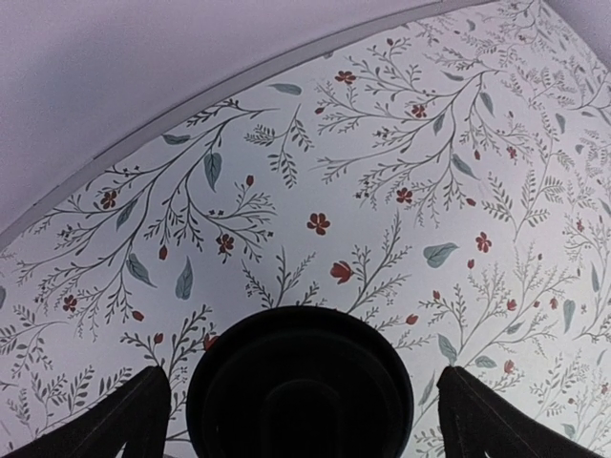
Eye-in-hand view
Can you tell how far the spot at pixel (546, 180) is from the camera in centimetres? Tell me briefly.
Maybe 26.9cm.
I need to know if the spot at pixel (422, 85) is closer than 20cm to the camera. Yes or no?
no
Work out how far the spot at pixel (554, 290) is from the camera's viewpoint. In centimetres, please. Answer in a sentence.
The spot at pixel (554, 290) sits about 23.9cm away.
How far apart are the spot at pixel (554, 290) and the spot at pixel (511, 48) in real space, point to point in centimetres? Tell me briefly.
About 30.7cm.
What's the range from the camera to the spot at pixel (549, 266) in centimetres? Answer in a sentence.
That's 24.5cm.
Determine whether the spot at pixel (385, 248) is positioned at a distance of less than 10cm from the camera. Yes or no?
no
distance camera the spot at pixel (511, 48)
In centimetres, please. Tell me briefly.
Roughly 32.3cm.
